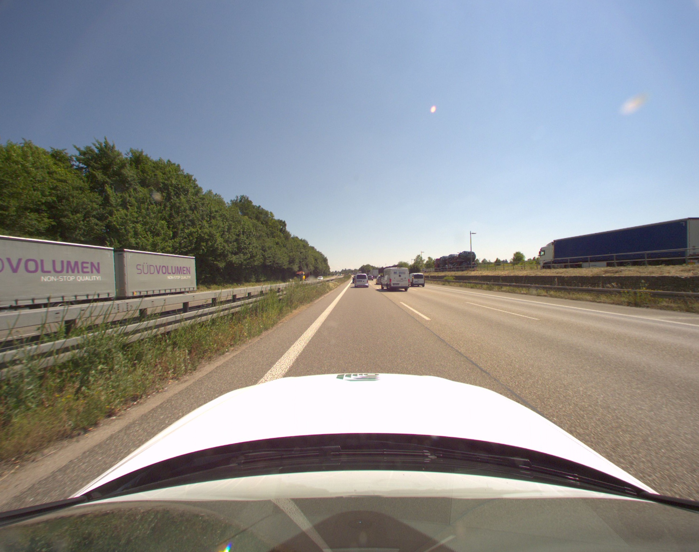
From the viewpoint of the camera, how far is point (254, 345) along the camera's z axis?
5.91 metres

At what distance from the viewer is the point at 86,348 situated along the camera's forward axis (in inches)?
140

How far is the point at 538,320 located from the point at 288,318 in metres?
8.82

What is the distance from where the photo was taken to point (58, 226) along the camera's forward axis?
2677 centimetres

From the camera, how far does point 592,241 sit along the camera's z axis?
93.2 feet

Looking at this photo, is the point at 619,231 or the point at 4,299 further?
the point at 619,231

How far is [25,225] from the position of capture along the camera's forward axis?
2181 centimetres

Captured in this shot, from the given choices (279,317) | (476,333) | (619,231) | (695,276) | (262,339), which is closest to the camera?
(262,339)

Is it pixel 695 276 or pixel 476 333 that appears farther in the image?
pixel 695 276

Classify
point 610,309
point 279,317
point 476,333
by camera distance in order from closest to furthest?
point 476,333 → point 279,317 → point 610,309

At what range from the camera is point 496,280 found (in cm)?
3095

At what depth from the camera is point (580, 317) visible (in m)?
9.39

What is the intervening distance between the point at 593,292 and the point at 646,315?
6028mm

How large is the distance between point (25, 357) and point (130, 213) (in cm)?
3589

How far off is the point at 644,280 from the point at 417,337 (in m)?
17.3

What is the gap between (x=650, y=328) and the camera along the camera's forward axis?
7.25 m

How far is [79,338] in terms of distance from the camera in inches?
141

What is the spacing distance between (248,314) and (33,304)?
12569 millimetres

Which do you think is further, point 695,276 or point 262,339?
point 695,276

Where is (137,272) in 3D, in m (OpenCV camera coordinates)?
(-15.96, -0.16, 19.25)

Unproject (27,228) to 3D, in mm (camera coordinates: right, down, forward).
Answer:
(-28359, -3939, 22694)

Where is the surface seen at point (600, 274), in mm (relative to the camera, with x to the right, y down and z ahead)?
(16873, -23, 17966)

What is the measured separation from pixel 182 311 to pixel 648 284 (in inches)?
894
